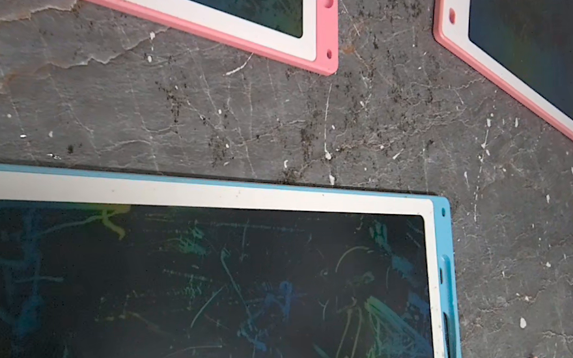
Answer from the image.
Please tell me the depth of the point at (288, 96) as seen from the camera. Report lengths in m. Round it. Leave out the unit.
0.23
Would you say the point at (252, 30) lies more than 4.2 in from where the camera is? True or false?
true
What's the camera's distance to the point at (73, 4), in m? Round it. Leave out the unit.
0.17
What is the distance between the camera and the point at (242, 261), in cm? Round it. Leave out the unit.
19
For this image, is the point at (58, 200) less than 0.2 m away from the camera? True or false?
true
